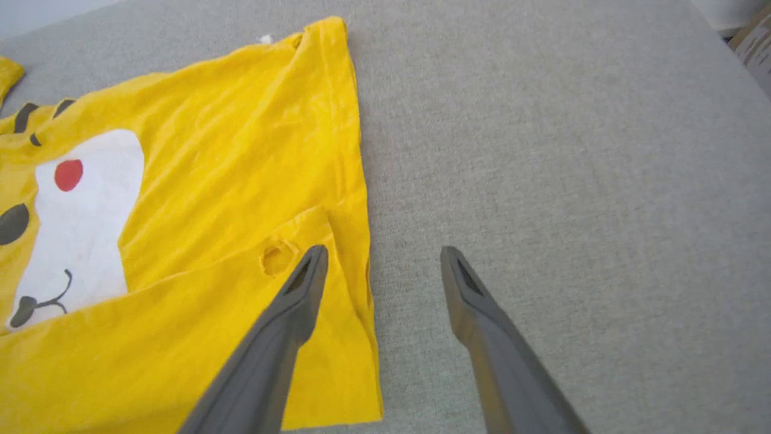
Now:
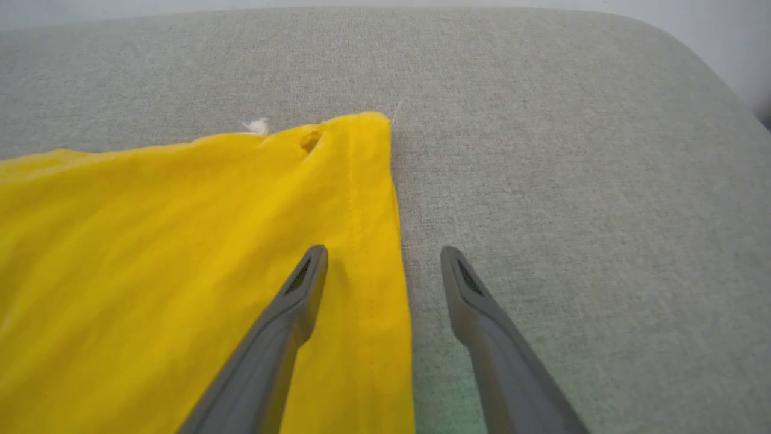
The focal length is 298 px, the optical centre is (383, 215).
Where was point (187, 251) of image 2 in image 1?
[238, 112]
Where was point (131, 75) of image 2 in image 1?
[179, 28]
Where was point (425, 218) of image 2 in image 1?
[373, 79]
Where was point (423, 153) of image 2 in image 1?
[372, 43]
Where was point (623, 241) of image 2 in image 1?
[504, 77]
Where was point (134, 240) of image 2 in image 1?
[208, 110]
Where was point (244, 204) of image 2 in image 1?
[265, 85]
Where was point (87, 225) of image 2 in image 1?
[181, 107]
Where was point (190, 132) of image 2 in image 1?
[225, 54]
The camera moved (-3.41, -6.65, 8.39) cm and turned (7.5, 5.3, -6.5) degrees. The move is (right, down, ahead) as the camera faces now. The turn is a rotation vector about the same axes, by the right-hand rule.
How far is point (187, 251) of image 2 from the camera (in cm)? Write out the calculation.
Same point in image 1: (238, 112)
Lens distortion: small
Corrected for the turn = (238, 112) rotated by (-7.5, -5.3, 6.5) degrees = (220, 133)
Disparity in y = 133 - 251 = -118 px
Pixels from centre = 133 - 215 = -82 px
Depth = (focal length * move down - pixels from centre * move ahead) / disparity = (298 * (-6.65) - (-82) * 8.39) / (-118) = (-1981.7 - (-687.98)) / (-118) = -1293.72 / (-118) = 11.0 cm
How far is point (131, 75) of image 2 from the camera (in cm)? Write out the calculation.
Same point in image 1: (179, 28)
Lens distortion: too large to triangulate
Depth by eye: about 16.5 cm
